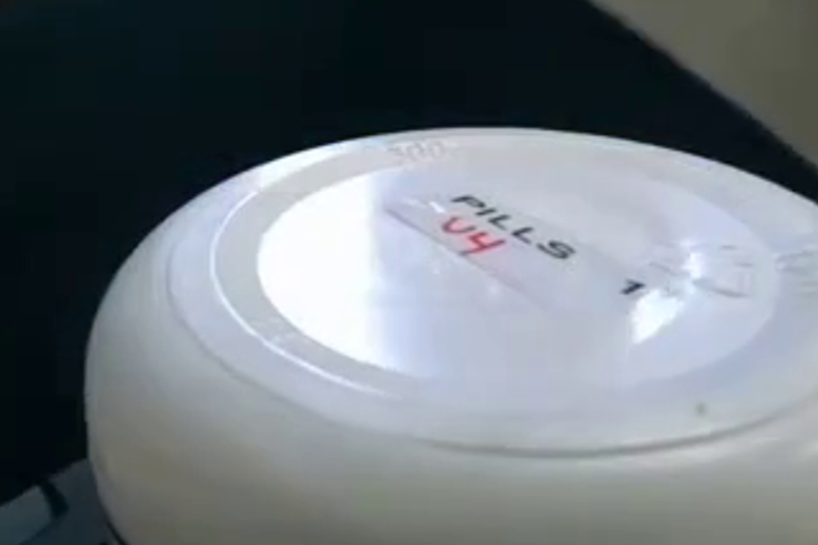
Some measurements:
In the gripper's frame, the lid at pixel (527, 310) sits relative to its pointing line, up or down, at 31 mm up.
